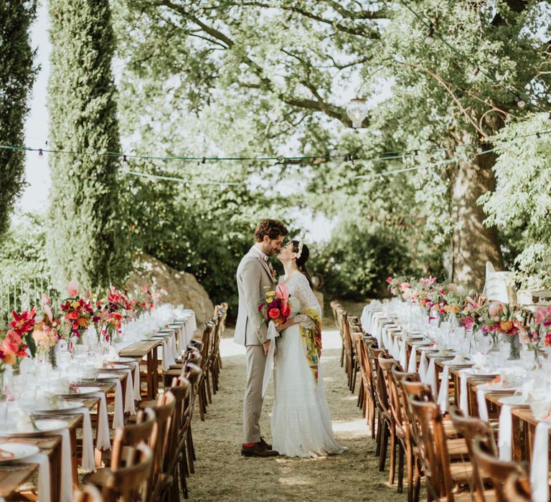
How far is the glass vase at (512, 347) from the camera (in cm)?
550.0
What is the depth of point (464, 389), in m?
5.461
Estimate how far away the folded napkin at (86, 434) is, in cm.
446.5
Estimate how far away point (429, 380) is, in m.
6.312
